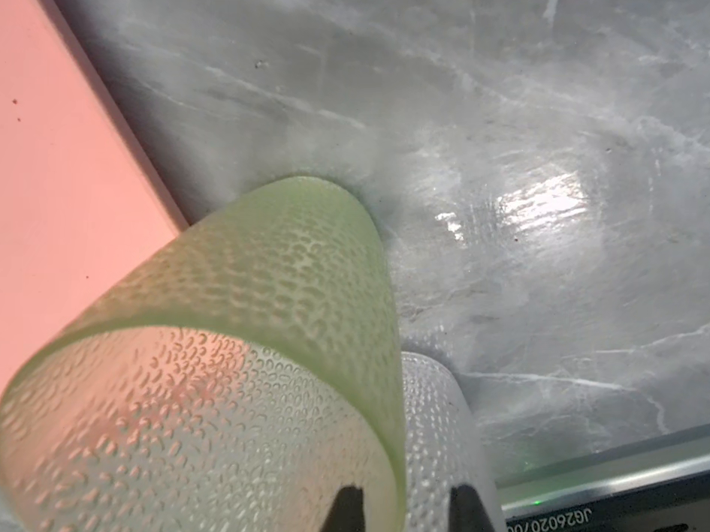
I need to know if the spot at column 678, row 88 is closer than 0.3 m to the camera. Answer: Yes
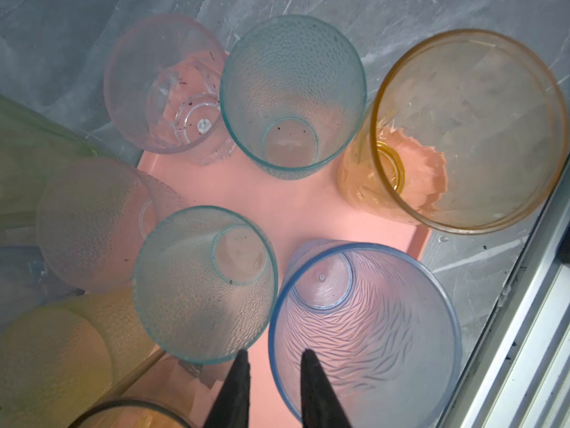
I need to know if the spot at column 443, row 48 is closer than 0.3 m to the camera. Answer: Yes
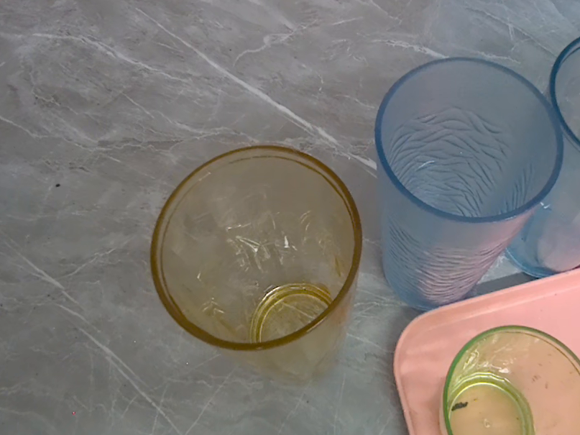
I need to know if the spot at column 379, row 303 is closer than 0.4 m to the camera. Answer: Yes
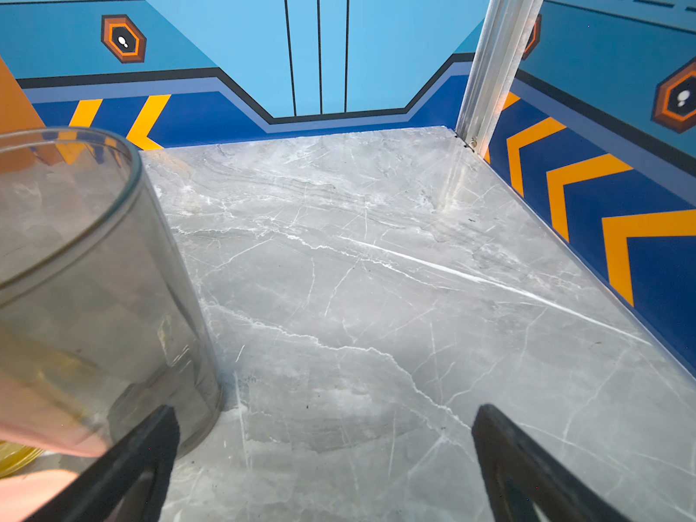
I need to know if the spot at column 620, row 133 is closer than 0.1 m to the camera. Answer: No
